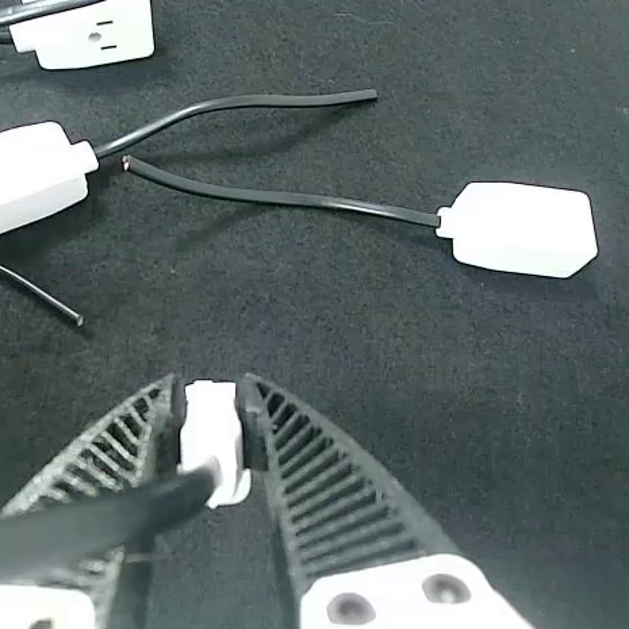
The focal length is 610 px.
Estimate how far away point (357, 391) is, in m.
0.215
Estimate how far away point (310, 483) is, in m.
0.099
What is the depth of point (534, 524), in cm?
20.1
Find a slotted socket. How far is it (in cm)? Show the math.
Location: (85, 34)
Edges: (17, 48), (151, 24)
Size in pixels = sqrt((151 - 17)**2 + (48 - 24)**2) = 136 px
Physical size ~ 5.6 cm
Depth = focal length * physical size / size in pixels = 610 * 5.6 / 136 = 25.1 cm
